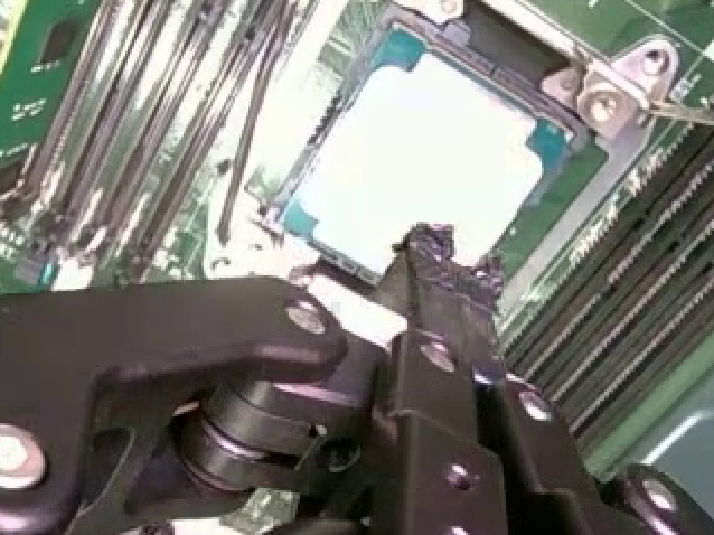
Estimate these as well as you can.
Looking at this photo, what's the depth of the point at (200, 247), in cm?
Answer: Somewhere near 22.0 cm.
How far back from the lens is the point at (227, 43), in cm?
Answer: Depth: 19.3 cm.
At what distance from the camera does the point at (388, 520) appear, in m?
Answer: Roughly 0.081 m from the viewpoint.
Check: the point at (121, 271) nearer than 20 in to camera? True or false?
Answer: true
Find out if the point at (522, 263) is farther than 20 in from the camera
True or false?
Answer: false
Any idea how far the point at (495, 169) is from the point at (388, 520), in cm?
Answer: About 12.6 cm apart.
